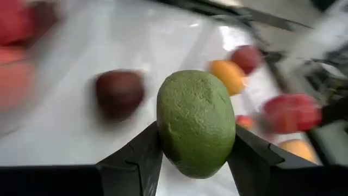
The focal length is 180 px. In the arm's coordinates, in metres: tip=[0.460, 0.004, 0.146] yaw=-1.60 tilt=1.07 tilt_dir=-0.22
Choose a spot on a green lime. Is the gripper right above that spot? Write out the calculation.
Green lime: pixel (196, 121)
Going straight down, the gripper lands at: (193, 128)
Error right in the picture ≈ -0.013 m
Error up in the picture ≈ -0.013 m, after correcting for the viewing angle (in raw pixels, the point is above the landing spot)
Picture right, in the arm's axes = (cos(yaw), sin(yaw)) = (cos(-1.60), sin(-1.60)) = (-0.029, -1.000)
Picture up, in the arm's axes = (-sin(yaw), cos(yaw)) = (1.000, -0.029)
Move = error right · picture right + error up · picture up = -0.013 · (-0.029, -1.000) + (-0.013) · (1.000, -0.029) = (-0.013, 0.013) m
Goal = tip + move = (0.460, 0.004) + (-0.013, 0.013) = (0.447, 0.017) m
Distance to move = √((-0.013)² + 0.013²) = 0.018 m
Lined up (within 0.02 m)? 0.018 < 0.02, so yes
